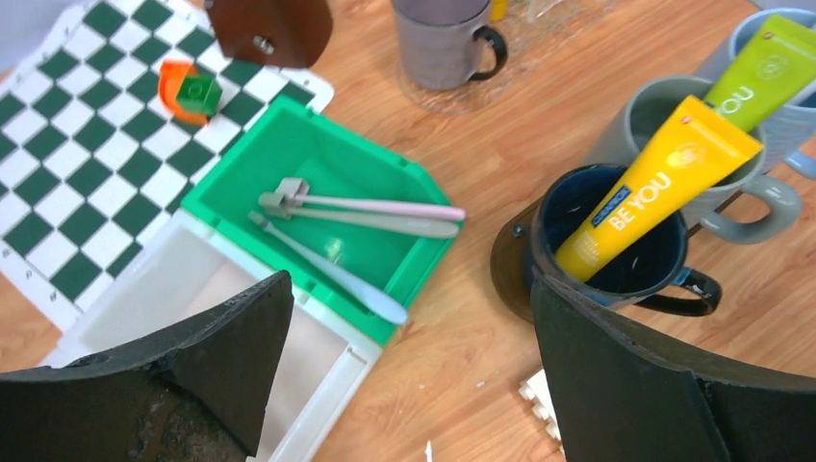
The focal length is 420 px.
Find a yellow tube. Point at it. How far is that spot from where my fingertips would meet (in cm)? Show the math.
Where the fingertips would meet: at (411, 283), depth ≈ 14.9 cm
Yellow tube: at (698, 148), depth ≈ 23.0 cm
Forward = object depth − fingertip depth = 23.0 − 14.9 = 8.1 cm
Right of the fingertips ≈ 15.9 cm
Down from the fingertips ≈ -6.6 cm
Total distance = √(forward² + right² + down²) = √(8.1² + 15.9² + (-6.6)²) = 19.0 cm
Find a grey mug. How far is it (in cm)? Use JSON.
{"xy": [443, 29], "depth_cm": 34.4}
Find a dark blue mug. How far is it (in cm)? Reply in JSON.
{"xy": [647, 269], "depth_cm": 26.8}
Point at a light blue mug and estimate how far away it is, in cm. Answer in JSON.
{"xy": [789, 125], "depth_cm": 28.4}
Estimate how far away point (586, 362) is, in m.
0.10
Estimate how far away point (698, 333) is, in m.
0.33
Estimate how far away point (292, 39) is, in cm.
41.9
